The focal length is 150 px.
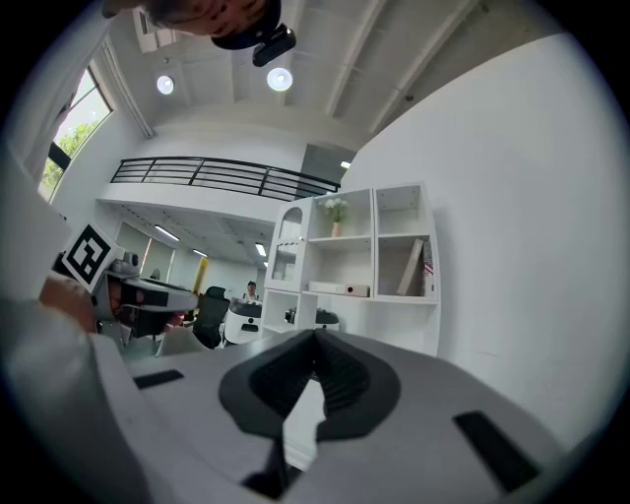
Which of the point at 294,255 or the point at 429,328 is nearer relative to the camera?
the point at 429,328

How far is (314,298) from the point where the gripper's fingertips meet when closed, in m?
0.902

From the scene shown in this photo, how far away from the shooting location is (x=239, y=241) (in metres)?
3.630

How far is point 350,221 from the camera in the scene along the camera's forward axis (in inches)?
42.75

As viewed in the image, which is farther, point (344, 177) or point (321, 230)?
point (344, 177)

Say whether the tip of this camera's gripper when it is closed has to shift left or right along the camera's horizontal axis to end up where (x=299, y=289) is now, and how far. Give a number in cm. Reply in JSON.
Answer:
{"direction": "left", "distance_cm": 8.9}

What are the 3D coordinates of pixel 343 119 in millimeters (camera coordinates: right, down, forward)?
(803, -4064, 3573)

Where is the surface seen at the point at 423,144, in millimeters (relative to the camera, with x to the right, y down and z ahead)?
(898, -917, 916)

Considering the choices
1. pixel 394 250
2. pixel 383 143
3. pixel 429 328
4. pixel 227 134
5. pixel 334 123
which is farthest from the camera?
pixel 334 123

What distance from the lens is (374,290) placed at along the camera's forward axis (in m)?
0.667

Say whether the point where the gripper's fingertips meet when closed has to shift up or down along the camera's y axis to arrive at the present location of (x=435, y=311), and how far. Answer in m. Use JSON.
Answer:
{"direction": "down", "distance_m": 0.206}

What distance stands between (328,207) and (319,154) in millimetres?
3681

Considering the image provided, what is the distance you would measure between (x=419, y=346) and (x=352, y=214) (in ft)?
3.348

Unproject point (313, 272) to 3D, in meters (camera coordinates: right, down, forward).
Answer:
(-0.020, 0.125, 0.979)

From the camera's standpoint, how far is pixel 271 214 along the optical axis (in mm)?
2395

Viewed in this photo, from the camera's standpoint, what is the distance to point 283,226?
1055 mm

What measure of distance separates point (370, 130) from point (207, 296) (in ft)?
19.590

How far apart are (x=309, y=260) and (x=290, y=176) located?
8.702 feet

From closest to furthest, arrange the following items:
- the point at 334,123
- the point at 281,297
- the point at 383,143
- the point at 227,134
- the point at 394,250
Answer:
the point at 394,250, the point at 281,297, the point at 383,143, the point at 227,134, the point at 334,123

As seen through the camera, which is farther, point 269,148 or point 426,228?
point 269,148

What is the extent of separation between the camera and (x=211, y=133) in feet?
9.189

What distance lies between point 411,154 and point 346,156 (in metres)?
3.143

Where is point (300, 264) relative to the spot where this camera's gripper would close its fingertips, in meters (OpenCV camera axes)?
(-0.087, 0.012, 0.772)

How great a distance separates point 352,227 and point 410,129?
4.070ft

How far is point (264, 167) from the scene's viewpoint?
2759 mm

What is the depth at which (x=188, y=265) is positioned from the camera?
506.0 centimetres

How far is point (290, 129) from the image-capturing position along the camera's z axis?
3.156 m
